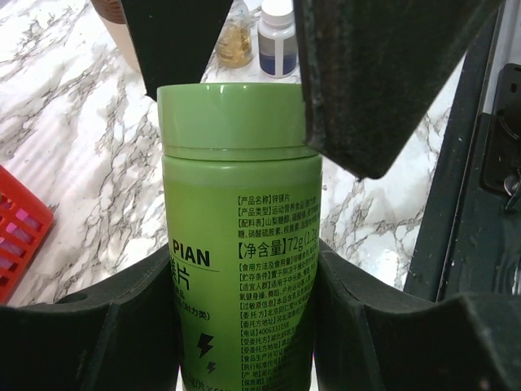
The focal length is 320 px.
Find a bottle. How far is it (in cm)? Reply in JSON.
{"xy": [242, 177], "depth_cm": 7.7}
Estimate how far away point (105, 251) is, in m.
0.333
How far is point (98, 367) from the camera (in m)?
0.064
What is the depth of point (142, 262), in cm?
10.3
